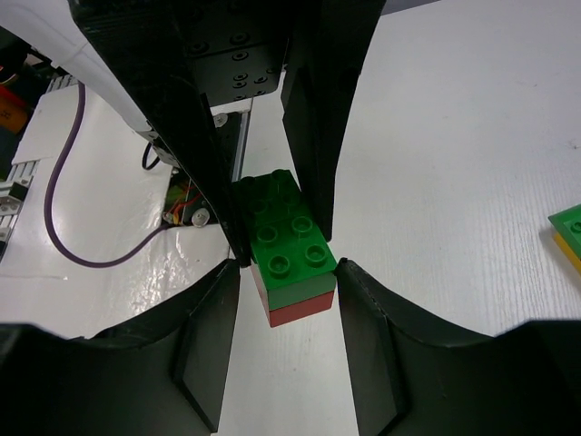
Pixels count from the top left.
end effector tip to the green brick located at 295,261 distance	4 mm
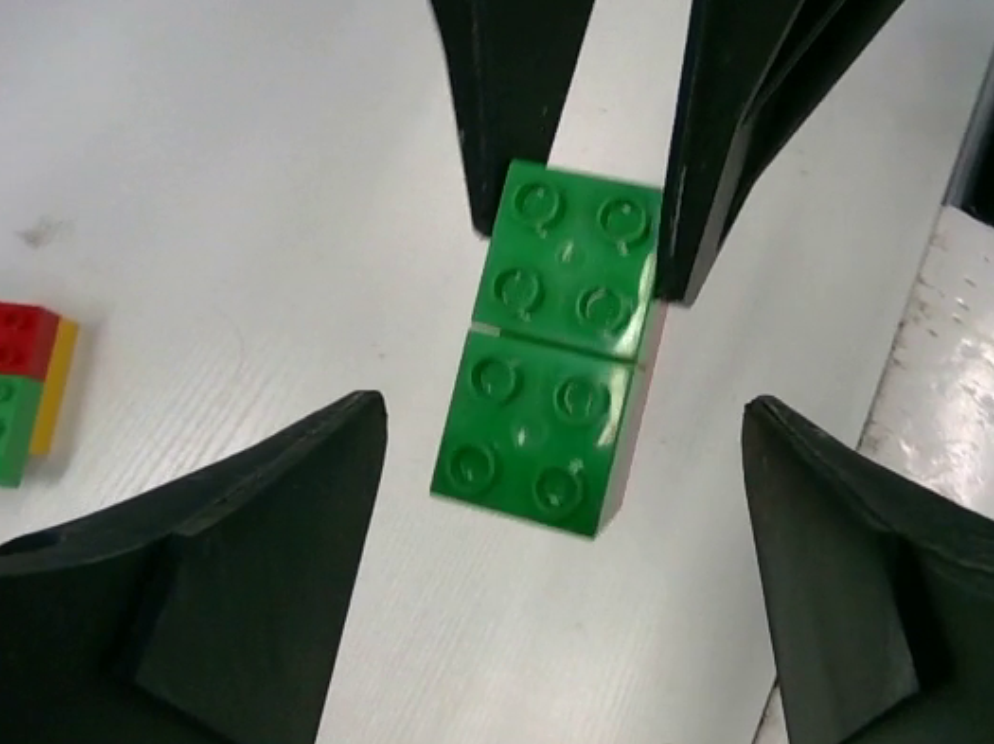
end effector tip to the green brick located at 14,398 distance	288 mm
